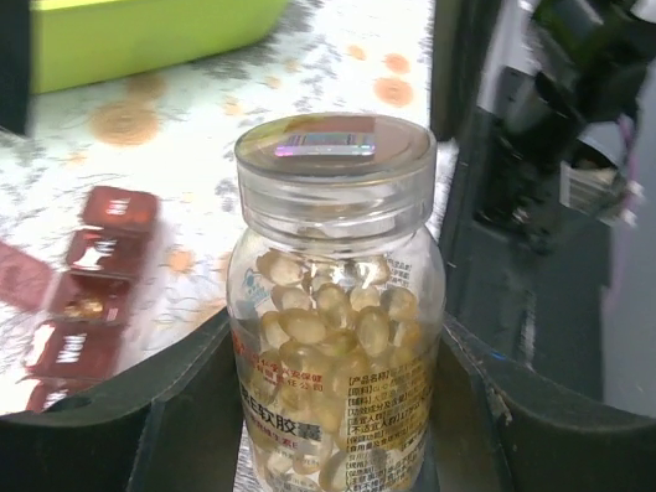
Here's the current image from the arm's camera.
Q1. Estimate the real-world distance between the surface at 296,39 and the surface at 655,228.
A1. 35.1 cm

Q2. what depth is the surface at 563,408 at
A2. 6.9 cm

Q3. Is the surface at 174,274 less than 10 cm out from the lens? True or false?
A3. False

